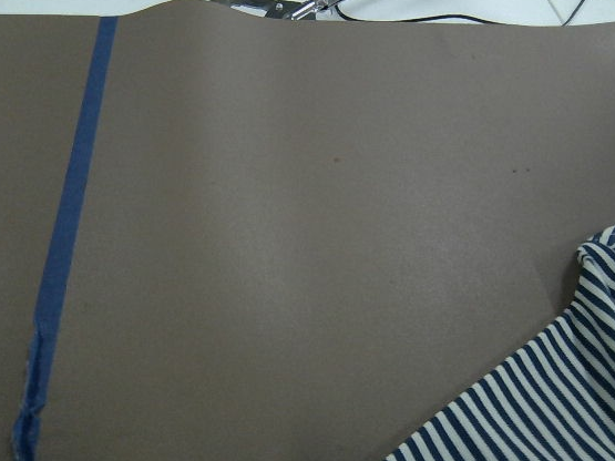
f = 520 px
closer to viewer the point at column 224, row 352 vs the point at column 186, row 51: The point at column 224, row 352.
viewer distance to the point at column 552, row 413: 18.6 centimeters.
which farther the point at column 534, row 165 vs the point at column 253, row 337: The point at column 534, row 165.
